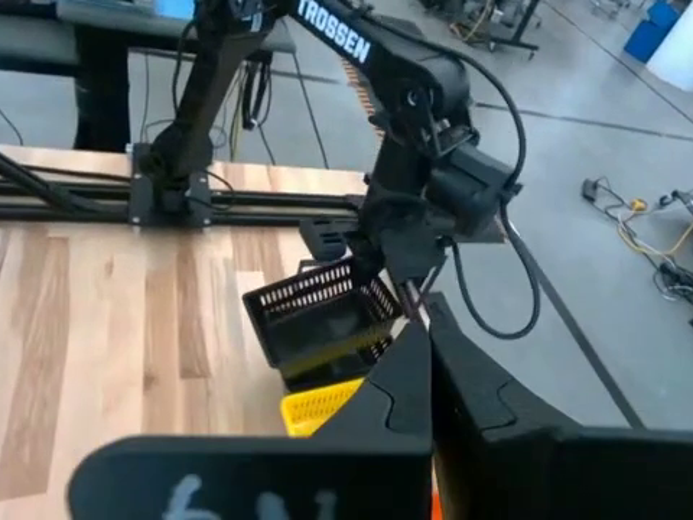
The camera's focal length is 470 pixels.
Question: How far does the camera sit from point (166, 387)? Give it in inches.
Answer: approx. 24.0 in

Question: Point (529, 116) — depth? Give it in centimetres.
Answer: approx. 391.2 cm

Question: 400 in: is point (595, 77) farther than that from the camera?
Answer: no

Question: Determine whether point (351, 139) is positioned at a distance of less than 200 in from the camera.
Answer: yes

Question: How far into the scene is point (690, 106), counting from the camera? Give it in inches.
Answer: approx. 205.9 in

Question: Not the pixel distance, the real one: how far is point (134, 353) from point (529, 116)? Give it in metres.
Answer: approx. 4.006 m

